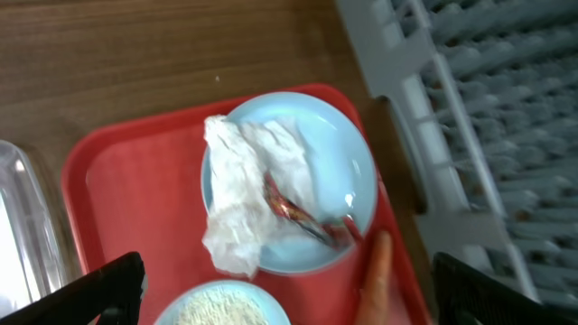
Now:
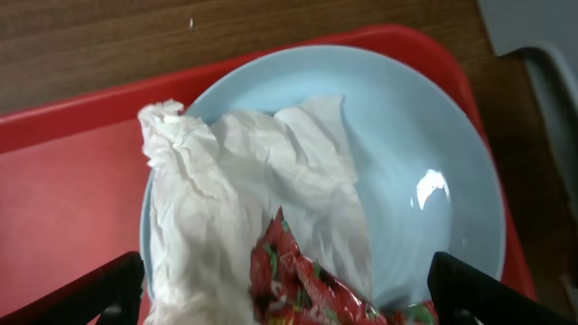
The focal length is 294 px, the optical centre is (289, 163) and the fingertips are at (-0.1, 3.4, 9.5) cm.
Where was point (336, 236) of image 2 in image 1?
[295, 183]
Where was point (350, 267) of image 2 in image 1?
[303, 198]
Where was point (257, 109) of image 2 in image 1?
[255, 121]
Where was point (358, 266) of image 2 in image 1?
[307, 198]
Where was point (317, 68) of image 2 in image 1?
[284, 102]
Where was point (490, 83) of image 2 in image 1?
[368, 113]
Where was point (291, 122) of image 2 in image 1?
[272, 127]
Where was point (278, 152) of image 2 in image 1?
[267, 140]
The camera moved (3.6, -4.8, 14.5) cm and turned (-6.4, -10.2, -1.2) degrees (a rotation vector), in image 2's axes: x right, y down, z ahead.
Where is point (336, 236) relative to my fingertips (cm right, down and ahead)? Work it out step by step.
In image 1: (295, 183)
Lens distortion: small
With the camera's turn undone = (295, 183) rotated by (6.4, 10.2, 1.2) degrees = (348, 151)
Disparity in y = 151 - 236 = -85 px
Pixels from centre = 151 - 163 = -12 px
Depth = (focal length * move down - pixels from centre * move ahead) / disparity = (294 * (-4.8) - (-12) * 14.5) / (-85) = (-1411.2 - (-174)) / (-85) = -1237.2 / (-85) = 14.6 cm
Right of the camera = (x - centre x) * depth / focal length = (336 - 289) * 14.6 / 294 = 2.3 cm
Down from the camera = (y - centre y) * depth / focal length = (236 - 163) * 14.6 / 294 = 3.6 cm
Offset = (right, down, depth) - fingertips = (2.3, 3.6, 14.6) - (-0.1, 3.4, 9.5) = (2.4, 0.2, 5.1) cm
Would the fingertips close on that exact spot? no
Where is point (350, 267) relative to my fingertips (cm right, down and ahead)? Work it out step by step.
In image 1: (303, 198)
Lens distortion: small
With the camera's turn undone = (303, 198) rotated by (6.4, 10.2, 1.2) degrees = (356, 166)
Disparity in y = 166 - 267 = -101 px
Pixels from centre = 166 - 163 = 3 px
Depth = (focal length * move down - pixels from centre * move ahead) / disparity = (294 * (-4.8) - 3 * 14.5) / (-101) = (-1411.2 - 43.5) / (-101) = -1454.7 / (-101) = 14.4 cm
Right of the camera = (x - centre x) * depth / focal length = (350 - 289) * 14.4 / 294 = 3.0 cm
Down from the camera = (y - centre y) * depth / focal length = (267 - 163) * 14.4 / 294 = 5.1 cm
Offset = (right, down, depth) - fingertips = (3.0, 5.1, 14.4) - (-0.1, 3.4, 9.5) = (3.1, 1.7, 4.9) cm
Would the fingertips close on that exact spot? no
